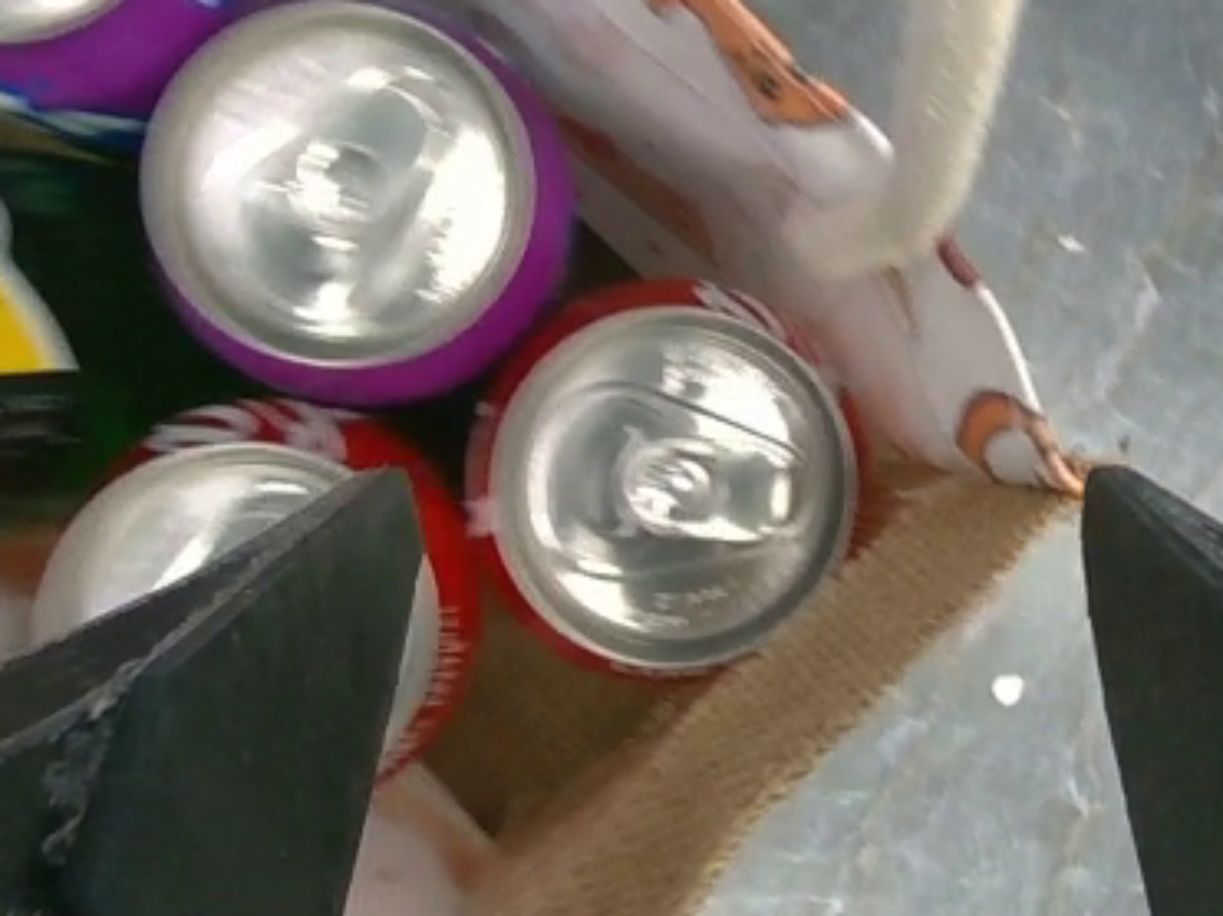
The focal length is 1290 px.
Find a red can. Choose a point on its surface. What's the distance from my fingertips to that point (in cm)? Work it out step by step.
Where the fingertips would meet: pixel (741, 493), depth ~ 14.9 cm
Red can: pixel (644, 482), depth ~ 18.9 cm
Forward = object depth - fingertip depth = 18.9 - 14.9 = 4.0 cm
Right of the fingertips ~ -1.5 cm
Down from the fingertips ~ 0.4 cm
Distance = sqrt(forward**2 + right**2 + down**2) = sqrt(4.0**2 + (-1.5)**2 + 0.4**2) = 4.3 cm
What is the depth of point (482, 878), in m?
0.240
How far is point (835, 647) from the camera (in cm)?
17.3
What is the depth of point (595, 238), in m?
0.302
